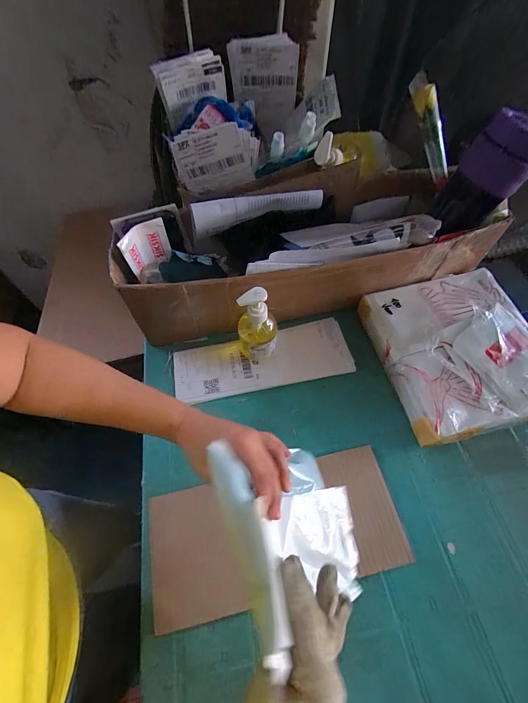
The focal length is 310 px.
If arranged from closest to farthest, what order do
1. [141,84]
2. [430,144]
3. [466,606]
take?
[466,606], [430,144], [141,84]

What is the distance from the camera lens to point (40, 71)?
0.594 metres

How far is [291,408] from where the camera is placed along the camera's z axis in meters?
0.512

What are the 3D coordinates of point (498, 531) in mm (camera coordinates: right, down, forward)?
(311, 239, 416)

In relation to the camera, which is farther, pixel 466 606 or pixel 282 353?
pixel 282 353

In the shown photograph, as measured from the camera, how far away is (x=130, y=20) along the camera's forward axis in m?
0.521

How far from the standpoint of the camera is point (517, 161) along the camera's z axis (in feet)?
1.390

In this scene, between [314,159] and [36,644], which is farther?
[314,159]

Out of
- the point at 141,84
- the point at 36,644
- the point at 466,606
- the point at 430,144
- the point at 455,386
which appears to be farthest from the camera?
the point at 141,84

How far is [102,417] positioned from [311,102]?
0.612 m

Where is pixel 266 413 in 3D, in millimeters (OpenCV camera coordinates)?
(4, 101, 509)

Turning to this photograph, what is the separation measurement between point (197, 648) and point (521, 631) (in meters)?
0.378

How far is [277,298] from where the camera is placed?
503 millimetres

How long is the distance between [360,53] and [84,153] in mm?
781

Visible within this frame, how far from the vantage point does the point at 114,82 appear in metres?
0.628

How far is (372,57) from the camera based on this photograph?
0.876m

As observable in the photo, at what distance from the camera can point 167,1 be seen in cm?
44.4

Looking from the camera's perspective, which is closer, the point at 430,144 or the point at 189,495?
the point at 189,495

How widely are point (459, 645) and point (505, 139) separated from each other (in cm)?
63.7

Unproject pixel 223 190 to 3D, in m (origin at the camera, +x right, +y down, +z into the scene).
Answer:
(-0.065, -0.262, 0.509)

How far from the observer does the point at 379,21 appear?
76.5cm

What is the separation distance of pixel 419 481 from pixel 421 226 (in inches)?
14.78

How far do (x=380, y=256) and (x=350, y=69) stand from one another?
0.790 m
